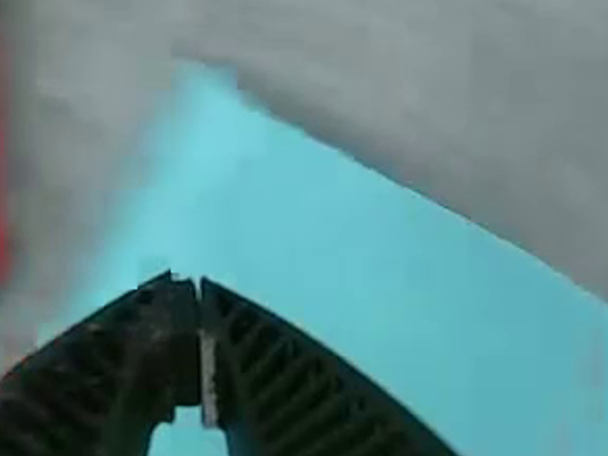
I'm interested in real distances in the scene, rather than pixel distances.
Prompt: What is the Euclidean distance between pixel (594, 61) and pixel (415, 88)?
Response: Approx. 0.059 metres.

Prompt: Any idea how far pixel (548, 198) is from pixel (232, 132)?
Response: Approx. 0.109 metres.

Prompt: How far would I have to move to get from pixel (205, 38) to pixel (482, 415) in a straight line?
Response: Approx. 0.134 metres.

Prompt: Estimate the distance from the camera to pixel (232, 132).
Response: Approx. 0.246 metres.

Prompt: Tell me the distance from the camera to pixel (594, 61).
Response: Approx. 0.293 metres.

